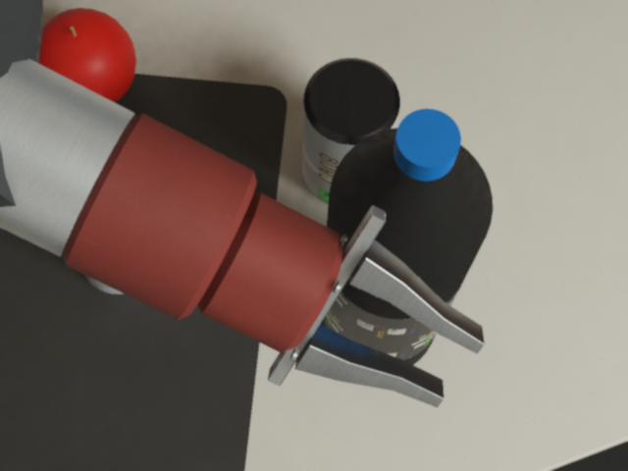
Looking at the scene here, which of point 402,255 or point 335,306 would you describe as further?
point 335,306

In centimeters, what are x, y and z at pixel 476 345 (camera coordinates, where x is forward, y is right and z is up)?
(39.2, 6.2, -4.2)

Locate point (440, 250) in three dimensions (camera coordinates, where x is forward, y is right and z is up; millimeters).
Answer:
(522, 64, -8)

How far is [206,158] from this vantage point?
37.0cm

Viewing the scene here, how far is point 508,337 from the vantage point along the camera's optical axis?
2.503 feet

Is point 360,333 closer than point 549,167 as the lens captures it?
Yes

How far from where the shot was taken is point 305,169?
0.774m

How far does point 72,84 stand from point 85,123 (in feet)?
0.073

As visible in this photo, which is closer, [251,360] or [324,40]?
[251,360]

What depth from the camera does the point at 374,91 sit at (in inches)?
27.33

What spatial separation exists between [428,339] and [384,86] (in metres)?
0.173

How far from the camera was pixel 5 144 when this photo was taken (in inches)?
13.68

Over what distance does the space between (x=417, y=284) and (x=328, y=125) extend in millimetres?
310

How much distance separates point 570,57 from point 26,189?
59.8 centimetres

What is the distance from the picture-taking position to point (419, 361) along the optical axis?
2.478 feet

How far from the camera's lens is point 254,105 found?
825 millimetres

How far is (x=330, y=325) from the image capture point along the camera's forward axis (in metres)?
0.702
